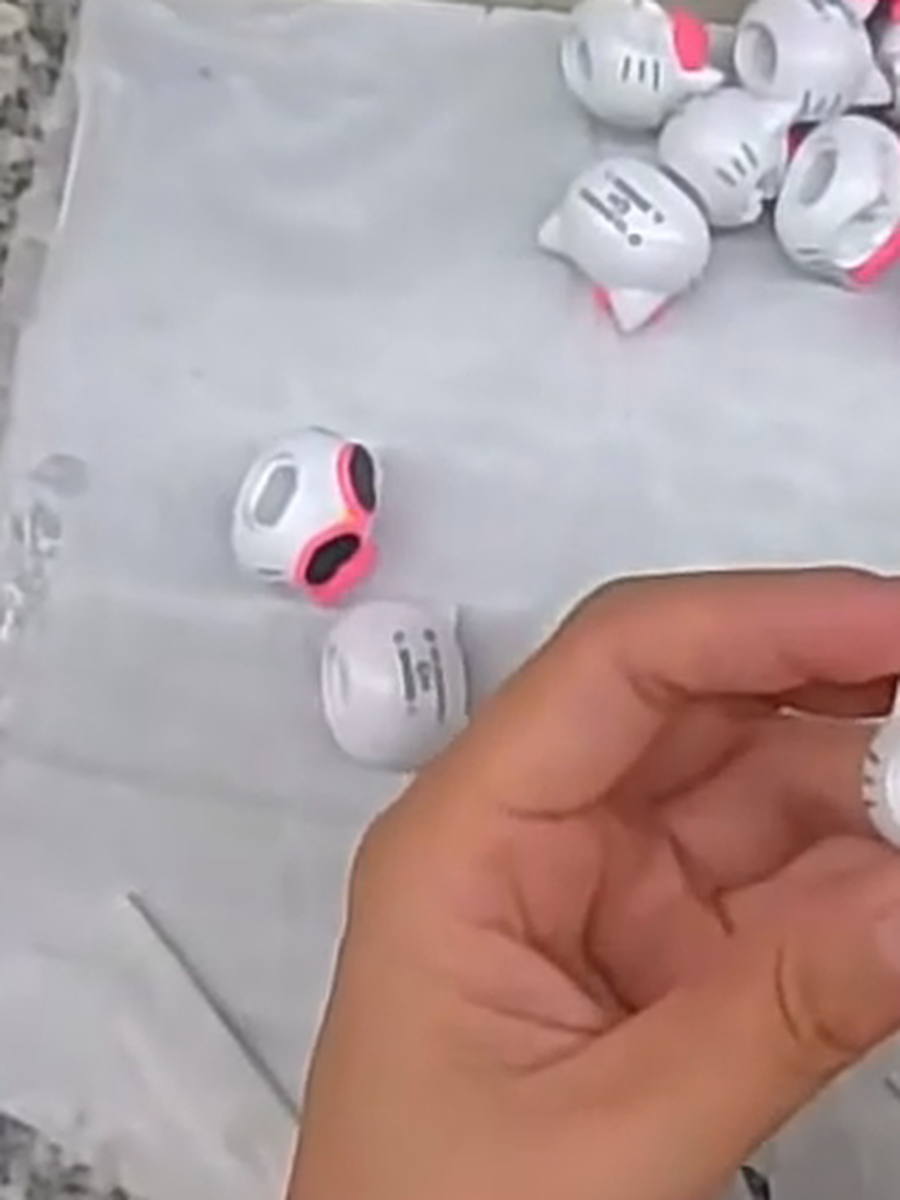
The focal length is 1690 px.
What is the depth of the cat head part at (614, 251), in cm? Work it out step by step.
Endpoints: (576, 175), (685, 292)
Actual size: about 2.6 cm
Size in the image = sqrt((685 - 576)^2 + (292 - 175)^2) = 160 px
Depth = focal length * actual size / size in the image = 1690 * 2.6 / 160 = 27.5 cm
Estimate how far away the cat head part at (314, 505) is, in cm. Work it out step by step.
Endpoints: (317, 429), (317, 602)
Actual size: about 2.7 cm
Size in the image = 602 - 429 = 173 px
Depth = focal length * actual size / size in the image = 1690 * 2.7 / 173 = 26.4 cm
